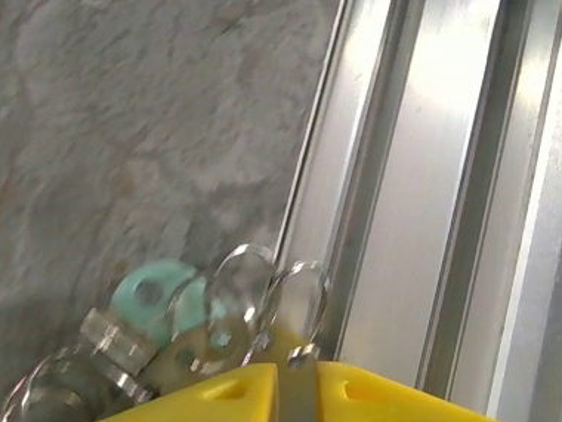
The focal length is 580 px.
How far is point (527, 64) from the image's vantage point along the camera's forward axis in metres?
0.15

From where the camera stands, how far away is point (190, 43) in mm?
141

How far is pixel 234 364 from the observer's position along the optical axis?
0.13 m

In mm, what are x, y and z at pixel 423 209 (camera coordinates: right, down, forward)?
(36, -1, 147)

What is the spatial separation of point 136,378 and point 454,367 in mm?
76

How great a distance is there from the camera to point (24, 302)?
133 millimetres

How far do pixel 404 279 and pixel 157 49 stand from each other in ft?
0.27

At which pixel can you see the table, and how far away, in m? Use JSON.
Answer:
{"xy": [27, 46], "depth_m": 0.137}

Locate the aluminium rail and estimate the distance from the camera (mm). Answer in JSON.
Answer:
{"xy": [444, 193], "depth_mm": 148}

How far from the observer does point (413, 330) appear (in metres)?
0.14

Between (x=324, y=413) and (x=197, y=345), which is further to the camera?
(x=197, y=345)

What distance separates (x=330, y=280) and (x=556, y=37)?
0.09m

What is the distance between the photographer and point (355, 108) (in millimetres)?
146

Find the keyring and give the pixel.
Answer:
(51, 391)

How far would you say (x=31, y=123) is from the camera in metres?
0.14

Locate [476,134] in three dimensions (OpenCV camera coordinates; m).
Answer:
(0.051, -0.020, 0.151)

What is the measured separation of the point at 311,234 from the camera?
143mm

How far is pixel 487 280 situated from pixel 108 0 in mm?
118

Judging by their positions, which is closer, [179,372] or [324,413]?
[324,413]

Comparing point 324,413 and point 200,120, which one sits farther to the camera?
point 200,120
